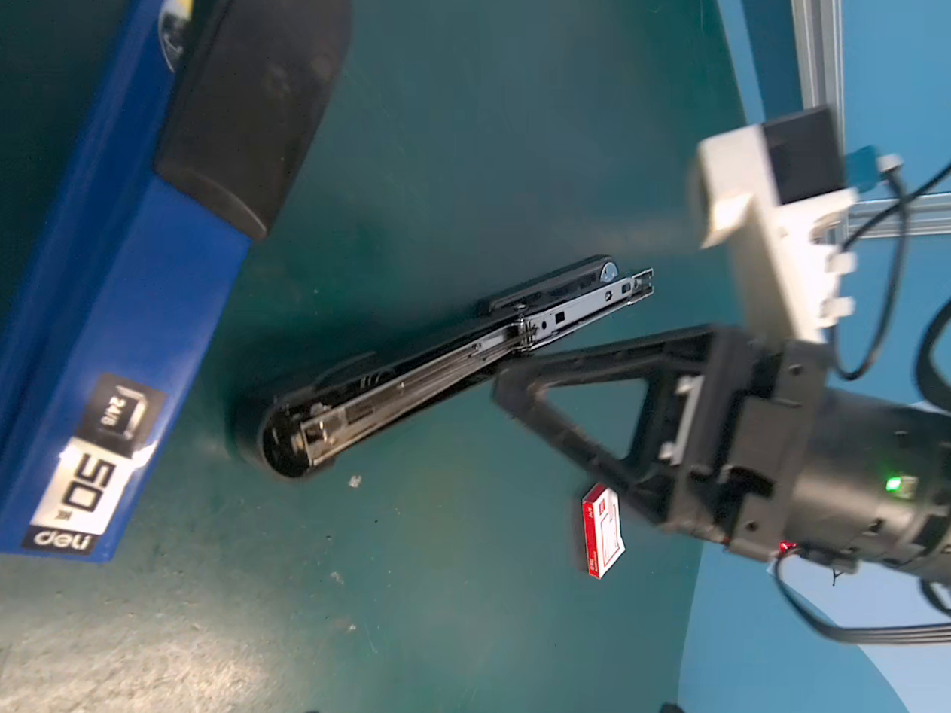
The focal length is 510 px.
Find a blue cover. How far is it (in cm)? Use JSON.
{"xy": [137, 258], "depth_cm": 10.5}
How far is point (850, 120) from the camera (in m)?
0.547
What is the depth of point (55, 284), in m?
0.122
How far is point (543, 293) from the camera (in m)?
0.284
